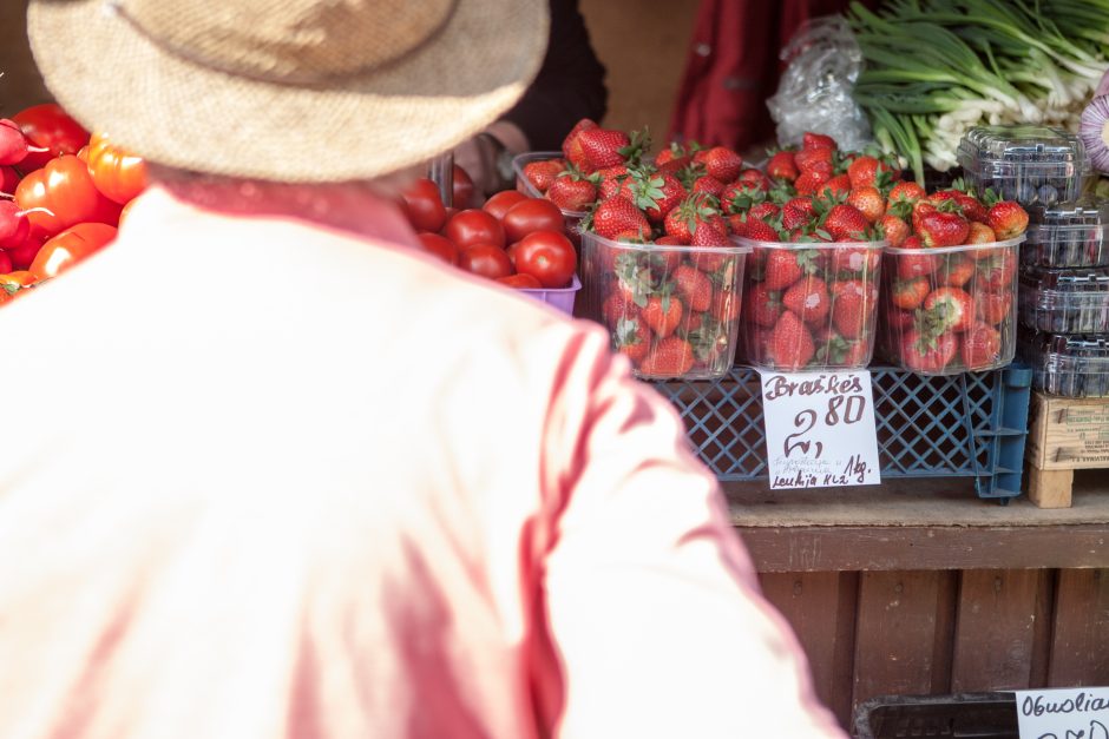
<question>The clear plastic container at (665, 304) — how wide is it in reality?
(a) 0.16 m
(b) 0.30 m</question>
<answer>a</answer>
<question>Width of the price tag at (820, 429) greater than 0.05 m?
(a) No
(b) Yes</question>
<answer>b</answer>
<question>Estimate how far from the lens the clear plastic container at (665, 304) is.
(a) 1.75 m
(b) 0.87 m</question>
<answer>a</answer>
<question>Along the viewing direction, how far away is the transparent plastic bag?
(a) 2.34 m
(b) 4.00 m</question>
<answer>a</answer>
